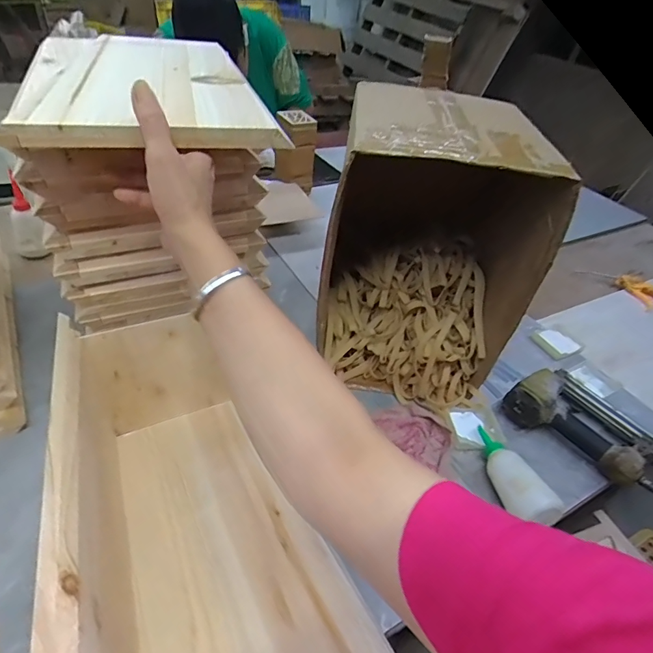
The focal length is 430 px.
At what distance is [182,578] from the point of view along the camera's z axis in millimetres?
464

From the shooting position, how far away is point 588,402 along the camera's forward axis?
705 millimetres

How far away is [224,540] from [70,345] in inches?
10.96

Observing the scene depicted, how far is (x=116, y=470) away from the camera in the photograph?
1.735 feet

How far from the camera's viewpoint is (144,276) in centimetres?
53.8

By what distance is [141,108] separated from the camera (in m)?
0.35

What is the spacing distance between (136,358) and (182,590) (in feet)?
0.87

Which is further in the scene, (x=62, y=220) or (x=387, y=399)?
(x=387, y=399)

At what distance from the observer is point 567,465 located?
2.070ft

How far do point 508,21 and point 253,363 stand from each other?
2656mm

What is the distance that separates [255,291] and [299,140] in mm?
841

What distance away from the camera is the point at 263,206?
3.604 ft

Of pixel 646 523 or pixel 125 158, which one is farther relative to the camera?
pixel 646 523

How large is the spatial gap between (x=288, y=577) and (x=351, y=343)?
35.0cm

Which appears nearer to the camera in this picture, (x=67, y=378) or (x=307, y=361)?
(x=307, y=361)

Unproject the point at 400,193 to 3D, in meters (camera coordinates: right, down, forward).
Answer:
(0.119, -0.215, 0.690)

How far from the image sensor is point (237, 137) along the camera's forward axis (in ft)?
1.28

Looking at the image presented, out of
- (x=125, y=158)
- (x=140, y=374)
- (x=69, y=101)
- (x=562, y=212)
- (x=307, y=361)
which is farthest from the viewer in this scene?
(x=140, y=374)

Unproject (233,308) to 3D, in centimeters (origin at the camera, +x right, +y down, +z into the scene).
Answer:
(-7.6, -1.5, 35.1)

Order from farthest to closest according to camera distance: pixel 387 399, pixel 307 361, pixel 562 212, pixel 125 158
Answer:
pixel 387 399
pixel 562 212
pixel 125 158
pixel 307 361

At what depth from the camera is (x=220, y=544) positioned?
49.3 cm

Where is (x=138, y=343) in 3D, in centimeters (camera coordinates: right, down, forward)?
(-22.7, 2.1, 51.5)

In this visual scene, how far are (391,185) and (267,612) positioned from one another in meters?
0.60
